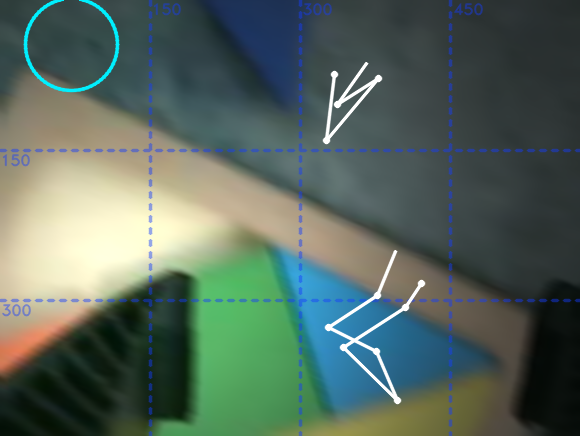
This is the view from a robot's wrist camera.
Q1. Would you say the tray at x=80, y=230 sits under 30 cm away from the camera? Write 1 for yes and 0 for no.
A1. 1

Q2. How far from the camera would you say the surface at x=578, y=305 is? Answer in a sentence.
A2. It's 11.2 cm away.

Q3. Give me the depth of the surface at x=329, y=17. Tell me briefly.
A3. Approximately 19.2 cm.

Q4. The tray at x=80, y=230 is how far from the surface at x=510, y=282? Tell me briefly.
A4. Somewhere around 9.0 cm.

